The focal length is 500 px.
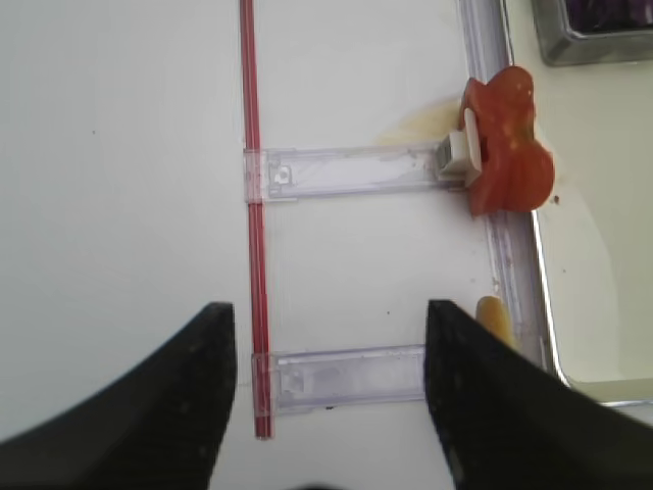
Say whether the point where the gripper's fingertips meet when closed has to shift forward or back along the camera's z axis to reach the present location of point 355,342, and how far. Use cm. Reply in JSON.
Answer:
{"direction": "forward", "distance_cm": 21.3}

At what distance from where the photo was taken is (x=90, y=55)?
37.1 cm

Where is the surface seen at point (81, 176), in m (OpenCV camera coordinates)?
(-0.174, -0.032, 0.355)

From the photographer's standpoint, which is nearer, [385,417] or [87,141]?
[385,417]

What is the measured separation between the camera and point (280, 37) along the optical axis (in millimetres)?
373

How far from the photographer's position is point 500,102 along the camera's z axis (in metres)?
0.306

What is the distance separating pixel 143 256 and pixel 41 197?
0.277 feet

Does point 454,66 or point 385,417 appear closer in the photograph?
point 385,417

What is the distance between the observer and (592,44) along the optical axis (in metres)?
0.337

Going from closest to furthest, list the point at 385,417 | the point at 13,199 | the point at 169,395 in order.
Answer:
1. the point at 169,395
2. the point at 385,417
3. the point at 13,199

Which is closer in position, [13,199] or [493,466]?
[493,466]

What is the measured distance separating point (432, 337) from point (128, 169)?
0.300m

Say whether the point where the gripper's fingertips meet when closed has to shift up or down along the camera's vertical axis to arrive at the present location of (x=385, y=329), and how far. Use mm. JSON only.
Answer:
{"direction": "down", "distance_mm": 45}

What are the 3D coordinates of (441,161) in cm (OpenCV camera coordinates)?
(7.7, -4.0, 33.8)

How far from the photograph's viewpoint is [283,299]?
340mm

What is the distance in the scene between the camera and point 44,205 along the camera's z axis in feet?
1.153

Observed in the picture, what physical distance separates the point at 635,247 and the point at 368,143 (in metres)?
0.195

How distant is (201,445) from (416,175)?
0.284 metres

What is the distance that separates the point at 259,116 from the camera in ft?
1.188

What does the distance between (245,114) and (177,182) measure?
0.069m

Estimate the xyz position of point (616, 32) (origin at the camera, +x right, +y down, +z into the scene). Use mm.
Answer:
(187, -122, 326)

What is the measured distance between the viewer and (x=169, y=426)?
2.97 inches

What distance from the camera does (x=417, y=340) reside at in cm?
33.4

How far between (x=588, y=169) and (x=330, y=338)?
215mm

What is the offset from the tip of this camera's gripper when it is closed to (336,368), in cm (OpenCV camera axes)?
(0.5, 6.9, 21.1)

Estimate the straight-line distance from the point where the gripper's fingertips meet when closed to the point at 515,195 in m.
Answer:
0.218

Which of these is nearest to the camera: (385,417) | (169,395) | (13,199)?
(169,395)
